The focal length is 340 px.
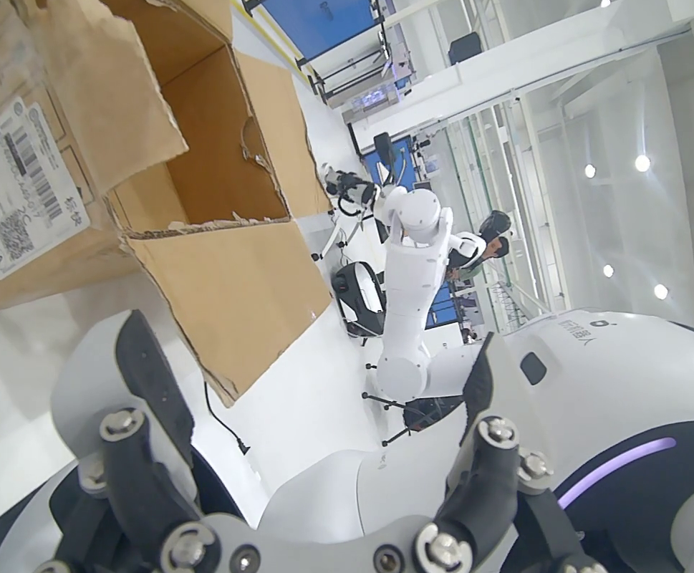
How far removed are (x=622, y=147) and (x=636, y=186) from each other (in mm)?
630

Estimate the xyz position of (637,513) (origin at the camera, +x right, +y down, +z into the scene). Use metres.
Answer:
(0.236, 0.183, 0.258)

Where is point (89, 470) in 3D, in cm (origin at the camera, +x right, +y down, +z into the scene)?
(-6.2, 4.4, 7.2)

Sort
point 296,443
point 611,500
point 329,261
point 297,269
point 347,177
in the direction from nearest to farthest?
point 611,500, point 297,269, point 347,177, point 296,443, point 329,261

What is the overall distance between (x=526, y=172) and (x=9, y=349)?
7146 mm

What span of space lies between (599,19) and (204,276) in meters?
5.820

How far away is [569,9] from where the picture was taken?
16.397 feet

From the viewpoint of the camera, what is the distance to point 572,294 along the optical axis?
6477mm

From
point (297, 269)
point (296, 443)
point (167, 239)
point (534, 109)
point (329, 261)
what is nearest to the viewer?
point (167, 239)

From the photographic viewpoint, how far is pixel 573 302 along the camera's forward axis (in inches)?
254.18

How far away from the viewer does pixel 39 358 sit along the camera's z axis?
0.833 ft

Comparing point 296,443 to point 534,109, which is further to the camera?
point 534,109

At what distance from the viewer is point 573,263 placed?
6.397 meters

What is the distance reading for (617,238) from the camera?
5974 mm

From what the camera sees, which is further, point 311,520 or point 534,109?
point 534,109

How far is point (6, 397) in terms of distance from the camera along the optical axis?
223mm

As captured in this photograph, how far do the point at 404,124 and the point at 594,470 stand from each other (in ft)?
18.906

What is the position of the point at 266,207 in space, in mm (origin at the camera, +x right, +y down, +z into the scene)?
(-108, -106, 465)

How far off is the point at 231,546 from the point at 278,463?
5.886 feet

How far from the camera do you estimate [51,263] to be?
184mm

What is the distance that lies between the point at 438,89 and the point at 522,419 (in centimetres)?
593.4

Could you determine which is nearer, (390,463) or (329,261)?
(390,463)

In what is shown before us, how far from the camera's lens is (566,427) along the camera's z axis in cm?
30.4
